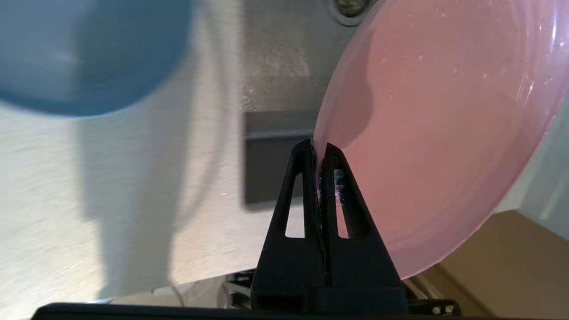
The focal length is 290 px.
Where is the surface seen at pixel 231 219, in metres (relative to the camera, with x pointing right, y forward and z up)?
(-0.074, 0.391, -0.079)

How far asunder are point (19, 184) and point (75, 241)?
3.31 inches

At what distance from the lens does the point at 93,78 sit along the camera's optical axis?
270 millimetres

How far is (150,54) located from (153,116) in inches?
2.55

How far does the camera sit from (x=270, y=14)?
481mm

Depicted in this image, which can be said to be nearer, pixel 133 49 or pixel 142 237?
pixel 133 49

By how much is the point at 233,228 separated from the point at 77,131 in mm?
213

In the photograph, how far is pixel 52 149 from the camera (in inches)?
11.16

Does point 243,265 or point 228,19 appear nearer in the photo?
point 228,19

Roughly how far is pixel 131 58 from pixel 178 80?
46mm

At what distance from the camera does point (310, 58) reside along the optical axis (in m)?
0.540

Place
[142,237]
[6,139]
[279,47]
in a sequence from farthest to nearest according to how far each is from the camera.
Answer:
[279,47], [142,237], [6,139]

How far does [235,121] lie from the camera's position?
342mm

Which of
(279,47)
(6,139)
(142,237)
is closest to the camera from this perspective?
(6,139)

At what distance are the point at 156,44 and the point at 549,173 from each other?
26.25 inches

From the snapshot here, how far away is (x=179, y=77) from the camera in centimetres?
30.0

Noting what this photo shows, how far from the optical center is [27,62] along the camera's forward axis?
241 mm

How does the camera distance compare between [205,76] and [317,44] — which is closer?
[205,76]

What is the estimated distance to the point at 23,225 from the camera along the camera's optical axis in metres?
0.300

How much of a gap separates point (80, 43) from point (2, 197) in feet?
0.574

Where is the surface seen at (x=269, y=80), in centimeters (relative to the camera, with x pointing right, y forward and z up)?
(-3.2, 52.8, 14.6)

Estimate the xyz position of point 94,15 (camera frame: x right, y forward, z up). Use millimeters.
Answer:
(-162, 243, 122)

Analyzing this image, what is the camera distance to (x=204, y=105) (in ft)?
1.055
